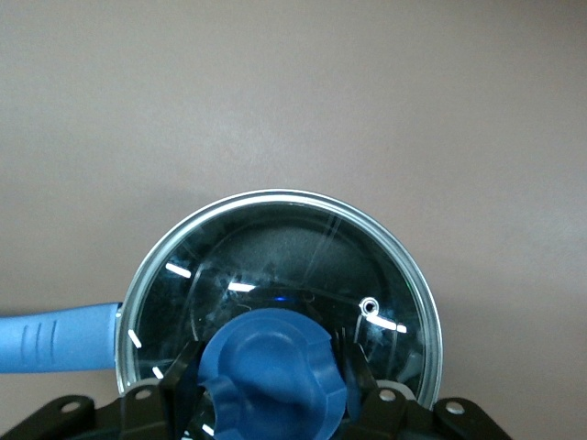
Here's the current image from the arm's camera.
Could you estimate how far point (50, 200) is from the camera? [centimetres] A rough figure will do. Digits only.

28

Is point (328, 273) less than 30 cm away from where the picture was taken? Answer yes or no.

Yes

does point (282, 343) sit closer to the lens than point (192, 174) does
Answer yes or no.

Yes

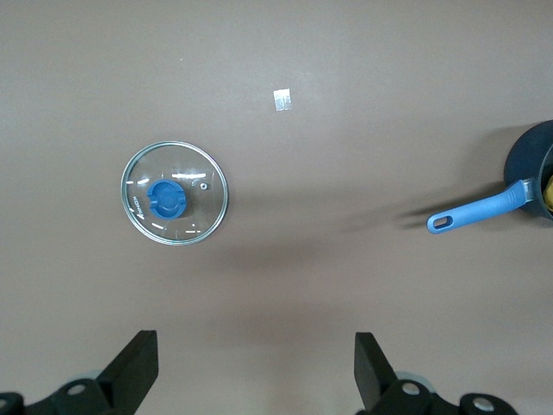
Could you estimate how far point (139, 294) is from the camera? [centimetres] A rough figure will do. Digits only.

59

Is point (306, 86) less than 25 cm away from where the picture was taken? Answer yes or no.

No

